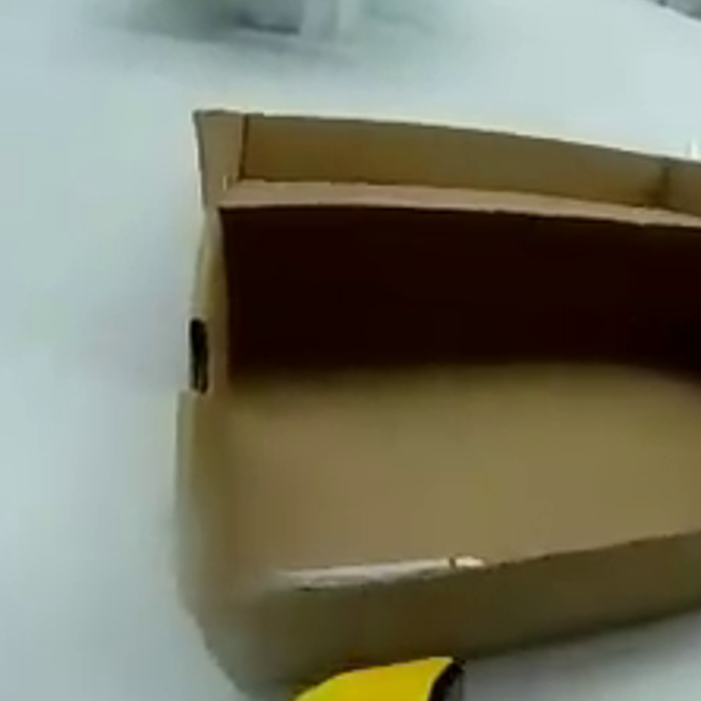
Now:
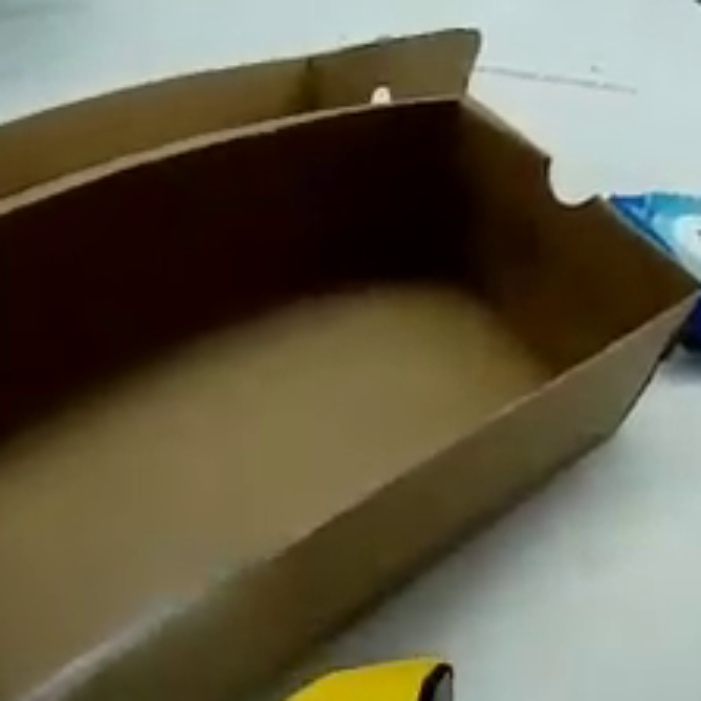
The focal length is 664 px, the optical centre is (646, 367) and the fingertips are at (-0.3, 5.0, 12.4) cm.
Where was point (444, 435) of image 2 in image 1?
out of view
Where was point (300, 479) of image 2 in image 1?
[573, 507]
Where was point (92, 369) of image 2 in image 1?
[420, 352]
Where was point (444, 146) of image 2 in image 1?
out of view
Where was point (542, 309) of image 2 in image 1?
out of view
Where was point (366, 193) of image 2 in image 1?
[696, 297]
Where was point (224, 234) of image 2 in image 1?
[570, 291]
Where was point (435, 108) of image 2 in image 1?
out of view
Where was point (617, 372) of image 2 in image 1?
out of view
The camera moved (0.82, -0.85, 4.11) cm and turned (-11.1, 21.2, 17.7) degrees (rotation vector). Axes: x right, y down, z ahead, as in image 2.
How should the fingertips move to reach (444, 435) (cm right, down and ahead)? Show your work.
Same point in image 1: out of view, so can't triangulate
Depth ≈ 26.4 cm
Right of the camera ≈ -8.3 cm
Down from the camera ≈ 2.8 cm
Offset = (right, down, depth) − fingertips = (-8.3, 2.8, 26.4) − (-0.3, 5.0, 12.4) = (-8.0, -2.2, 14.0) cm
Is that point where the fingertips would close? no
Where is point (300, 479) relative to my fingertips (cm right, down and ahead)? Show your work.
Same point in image 1: (573, 507)
Lens distortion: too large to triangulate
Depth ≈ 22.1 cm
Right of the camera ≈ -12.9 cm
Down from the camera ≈ 4.2 cm
Offset = (right, down, depth) − fingertips = (-12.9, 4.2, 22.1) − (-0.3, 5.0, 12.4) = (-12.6, -0.8, 9.7) cm
Is that point where the fingertips would close? no
